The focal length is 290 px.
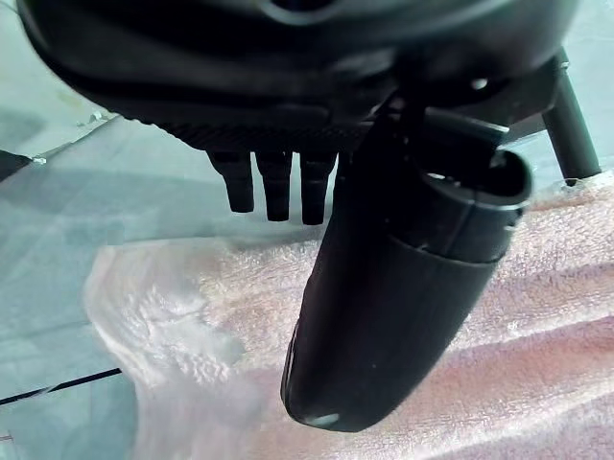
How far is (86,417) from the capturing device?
283mm

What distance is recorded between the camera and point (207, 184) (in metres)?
0.24

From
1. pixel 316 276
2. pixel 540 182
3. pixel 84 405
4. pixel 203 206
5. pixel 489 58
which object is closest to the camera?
pixel 489 58

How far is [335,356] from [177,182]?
231 mm

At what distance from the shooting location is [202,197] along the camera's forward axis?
237 millimetres

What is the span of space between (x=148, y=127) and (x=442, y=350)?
11.11 inches

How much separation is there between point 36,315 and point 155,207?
18.7 cm

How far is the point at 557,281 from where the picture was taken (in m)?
0.16

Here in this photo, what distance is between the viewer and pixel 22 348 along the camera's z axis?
0.30m

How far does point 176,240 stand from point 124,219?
61mm

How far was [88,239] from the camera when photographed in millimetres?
271

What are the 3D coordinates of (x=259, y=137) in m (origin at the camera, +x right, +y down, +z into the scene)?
(-0.014, -0.025, 0.068)

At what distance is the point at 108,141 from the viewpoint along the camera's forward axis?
26.0 cm

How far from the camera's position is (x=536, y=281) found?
0.16m

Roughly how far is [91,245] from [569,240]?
1.211 feet

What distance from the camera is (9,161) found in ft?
0.90

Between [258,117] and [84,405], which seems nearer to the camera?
[258,117]

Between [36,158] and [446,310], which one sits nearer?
[446,310]

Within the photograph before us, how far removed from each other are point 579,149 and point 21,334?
0.48 m

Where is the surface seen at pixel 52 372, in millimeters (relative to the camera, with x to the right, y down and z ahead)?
(-273, 134, 293)

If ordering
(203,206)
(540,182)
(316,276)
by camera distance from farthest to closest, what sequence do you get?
(203,206)
(540,182)
(316,276)

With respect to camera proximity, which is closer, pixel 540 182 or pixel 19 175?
pixel 540 182

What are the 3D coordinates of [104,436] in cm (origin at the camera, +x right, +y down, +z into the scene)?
(-20.8, 18.9, 27.8)
